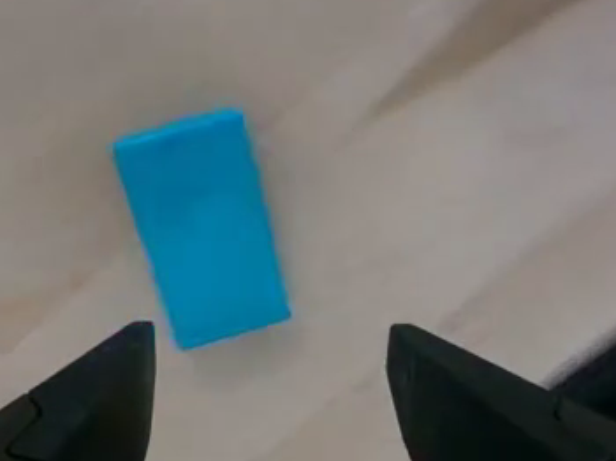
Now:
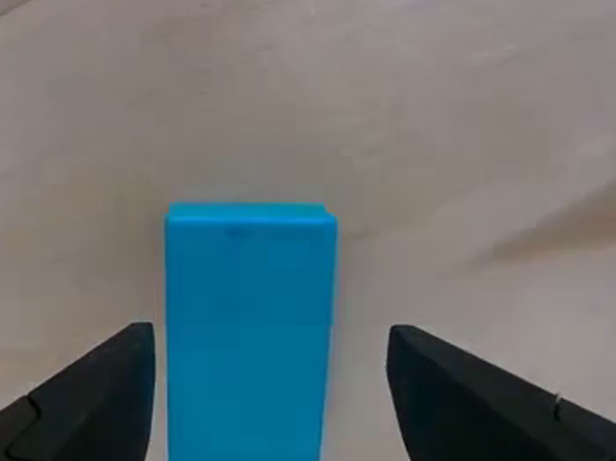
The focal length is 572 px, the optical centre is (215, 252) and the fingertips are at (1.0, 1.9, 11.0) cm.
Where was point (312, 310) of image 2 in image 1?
[242, 185]
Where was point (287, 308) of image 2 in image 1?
[223, 188]
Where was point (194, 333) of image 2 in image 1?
[162, 229]
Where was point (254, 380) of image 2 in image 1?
[214, 250]
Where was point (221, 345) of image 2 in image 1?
[181, 230]
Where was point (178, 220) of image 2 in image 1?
[124, 148]
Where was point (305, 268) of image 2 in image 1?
[230, 159]
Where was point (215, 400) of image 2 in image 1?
[189, 272]
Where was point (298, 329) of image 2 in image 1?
[240, 208]
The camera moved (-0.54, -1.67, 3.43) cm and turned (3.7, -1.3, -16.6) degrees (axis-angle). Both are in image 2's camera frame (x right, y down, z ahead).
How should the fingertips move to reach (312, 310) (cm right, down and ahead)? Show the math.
In image 1: (242, 185)
Lens distortion: small
With the camera's turn undone = (242, 185) rotated by (-3.7, 1.3, 16.6) degrees = (267, 234)
Disparity in y = 234 - 310 = -76 px
Pixels from centre = 234 - 252 = -18 px
Depth = (focal length · move down - pixels from centre · move ahead) / disparity = (572 · (-1.67) - (-18) · 3.43) / (-76) = (-955.24 - (-61.74)) / (-76) = -893.5 / (-76) = 11.8 cm
Right of the camera = (x - centre x) · depth / focal length = (312 - 215) · 11.8 / 572 = 2.0 cm
Down from the camera = (y - centre y) · depth / focal length = (310 - 252) · 11.8 / 572 = 1.2 cm
Offset = (right, down, depth) - fingertips = (2.0, 1.2, 11.8) - (1.0, 1.9, 11.0) = (1.0, -0.7, 0.8) cm
Is that point where the fingertips would close? maybe
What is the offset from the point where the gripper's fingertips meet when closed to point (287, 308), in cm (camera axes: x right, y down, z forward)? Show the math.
In image 1: (223, 188)
Lens distortion: small
With the camera's turn undone = (223, 188) rotated by (-3.7, 1.3, 16.6) degrees = (248, 231)
Disparity in y = 231 - 308 = -77 px
Pixels from centre = 231 - 252 = -21 px
Depth = (focal length · move down - pixels from centre · move ahead) / disparity = (572 · (-1.67) - (-21) · 3.43) / (-77) = (-955.24 - (-72.03)) / (-77) = -883.21 / (-77) = 11.5 cm
Right of the camera = (x - centre x) · depth / focal length = (287 - 215) · 11.5 / 572 = 1.4 cm
Down from the camera = (y - centre y) · depth / focal length = (308 - 252) · 11.5 / 572 = 1.1 cm
Offset = (right, down, depth) - fingertips = (1.4, 1.1, 11.5) - (1.0, 1.9, 11.0) = (0.4, -0.8, 0.5) cm
Is that point where the fingertips would close? maybe
